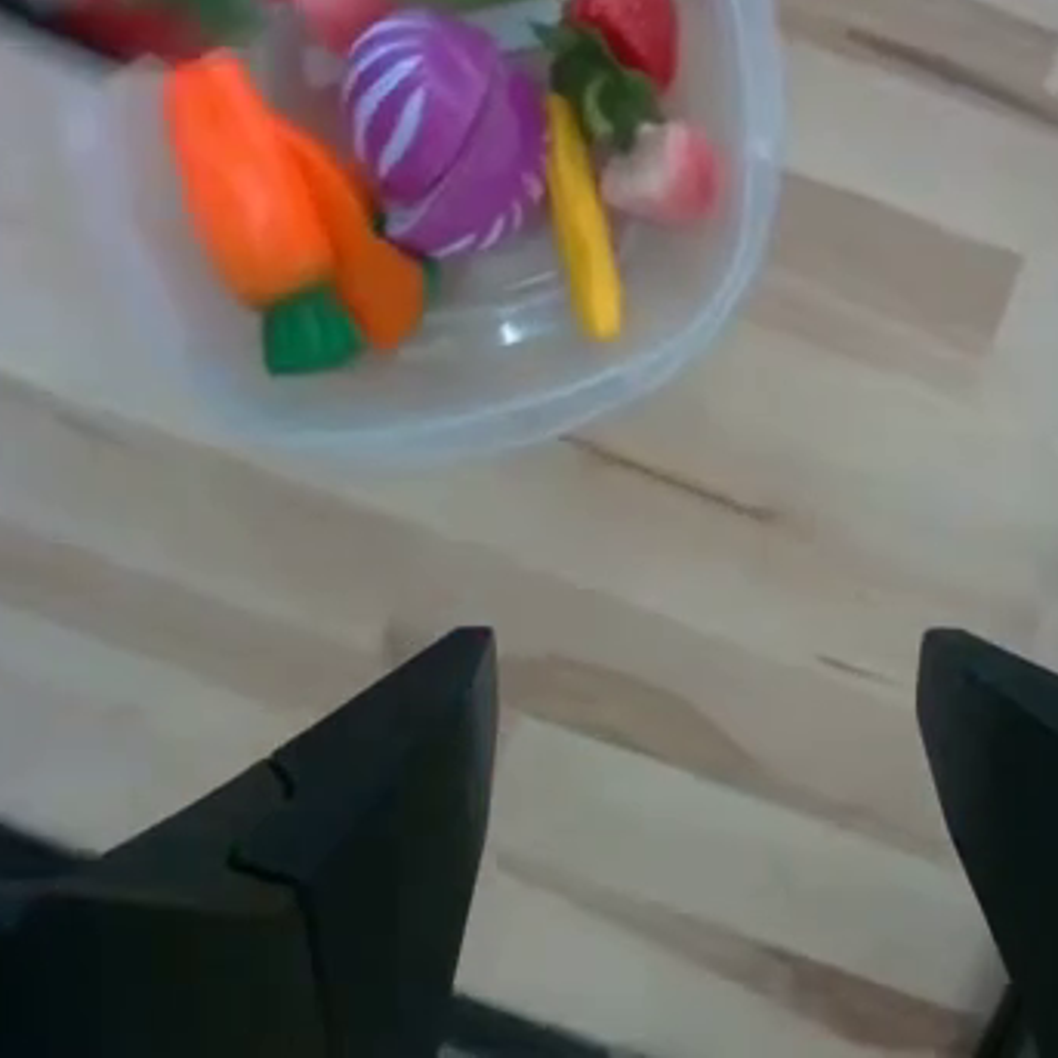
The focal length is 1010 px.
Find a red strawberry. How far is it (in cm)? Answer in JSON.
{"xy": [661, 180], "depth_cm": 25.5}
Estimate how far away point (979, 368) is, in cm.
28.9
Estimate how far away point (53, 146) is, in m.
0.293
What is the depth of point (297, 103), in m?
0.272
